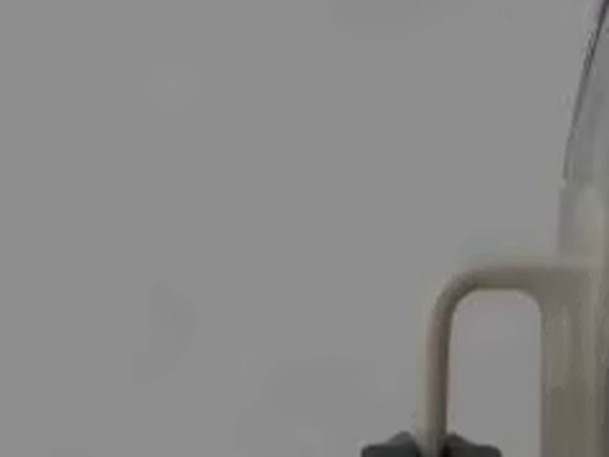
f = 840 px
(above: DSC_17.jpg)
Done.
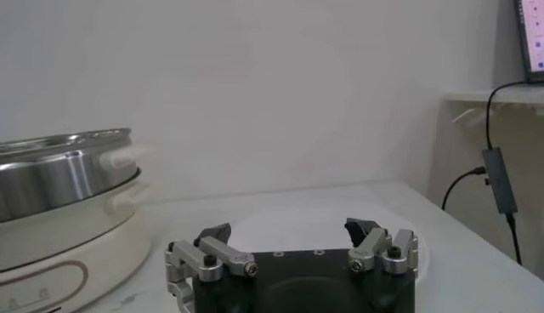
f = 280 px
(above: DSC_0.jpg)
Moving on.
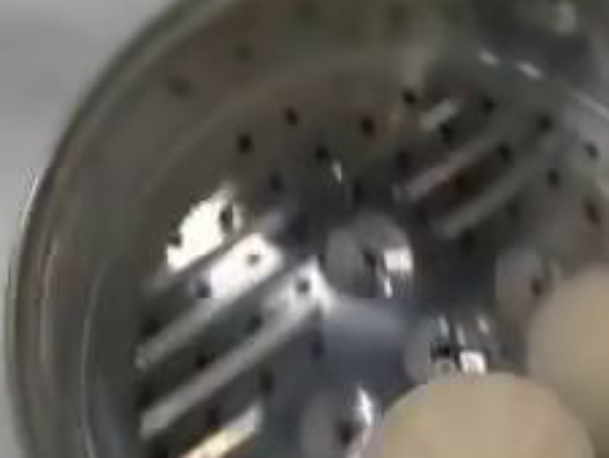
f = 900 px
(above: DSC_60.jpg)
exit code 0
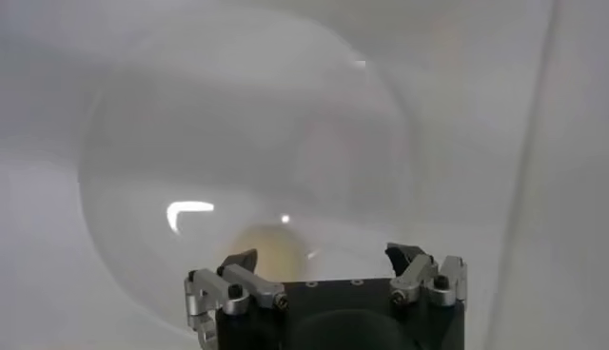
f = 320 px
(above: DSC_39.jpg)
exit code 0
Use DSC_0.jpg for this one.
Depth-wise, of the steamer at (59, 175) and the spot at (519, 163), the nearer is the steamer at (59, 175).
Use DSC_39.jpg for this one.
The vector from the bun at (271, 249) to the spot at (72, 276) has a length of 0.186 metres.
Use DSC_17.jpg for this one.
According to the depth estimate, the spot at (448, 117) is 0.506 metres from the camera.
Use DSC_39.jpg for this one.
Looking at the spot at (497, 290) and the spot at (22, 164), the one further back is the spot at (497, 290).
